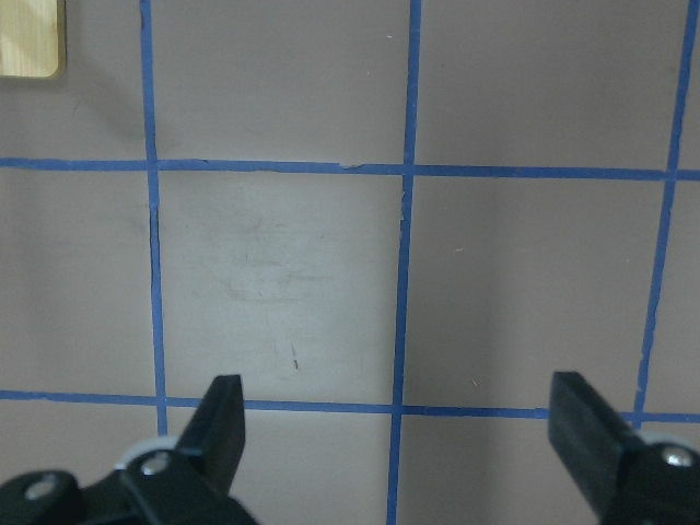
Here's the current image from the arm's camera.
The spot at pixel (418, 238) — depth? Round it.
48 centimetres
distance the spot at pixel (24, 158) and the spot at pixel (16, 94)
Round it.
6 centimetres
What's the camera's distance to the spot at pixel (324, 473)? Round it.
53 centimetres
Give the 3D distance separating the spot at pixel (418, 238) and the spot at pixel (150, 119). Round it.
27 centimetres
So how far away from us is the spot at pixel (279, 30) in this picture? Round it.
45 centimetres
